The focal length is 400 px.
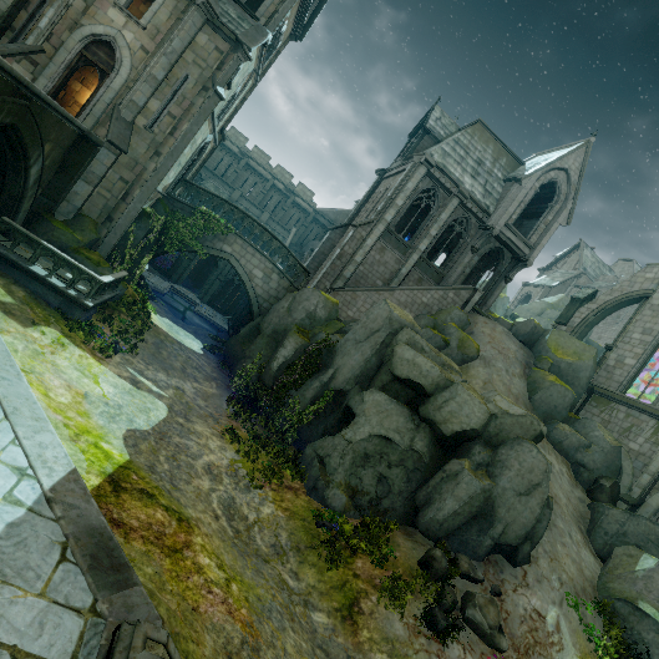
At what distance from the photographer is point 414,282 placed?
28.6 m

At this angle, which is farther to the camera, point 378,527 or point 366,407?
point 366,407

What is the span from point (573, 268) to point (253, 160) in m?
50.8

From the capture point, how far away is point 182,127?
55.9 feet

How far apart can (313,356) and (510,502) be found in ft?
33.0

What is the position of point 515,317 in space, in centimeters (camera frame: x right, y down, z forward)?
(2303, -173, 5063)

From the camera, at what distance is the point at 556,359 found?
978 inches

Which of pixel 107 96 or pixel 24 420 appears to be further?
pixel 107 96

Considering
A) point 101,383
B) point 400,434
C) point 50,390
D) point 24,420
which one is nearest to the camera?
point 24,420

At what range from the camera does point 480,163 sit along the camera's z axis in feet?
96.2

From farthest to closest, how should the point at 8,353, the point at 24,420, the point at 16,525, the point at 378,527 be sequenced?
the point at 378,527 → the point at 8,353 → the point at 24,420 → the point at 16,525

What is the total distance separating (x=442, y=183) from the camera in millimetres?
27532

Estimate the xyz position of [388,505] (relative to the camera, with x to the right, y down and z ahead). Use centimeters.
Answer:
(207, 625, 1487)

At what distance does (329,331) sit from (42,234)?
13.3m

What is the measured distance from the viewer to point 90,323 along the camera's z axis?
47.5 ft

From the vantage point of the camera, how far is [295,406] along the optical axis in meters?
18.9

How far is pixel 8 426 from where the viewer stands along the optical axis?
6554mm

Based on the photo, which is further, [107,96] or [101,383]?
[107,96]

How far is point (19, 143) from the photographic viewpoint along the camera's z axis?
11245 mm

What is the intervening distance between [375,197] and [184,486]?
26.9 m

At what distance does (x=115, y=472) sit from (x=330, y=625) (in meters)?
6.52

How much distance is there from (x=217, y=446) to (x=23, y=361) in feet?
21.0

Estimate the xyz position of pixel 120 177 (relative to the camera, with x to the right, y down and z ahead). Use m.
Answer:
(-9.46, -6.89, 17.21)
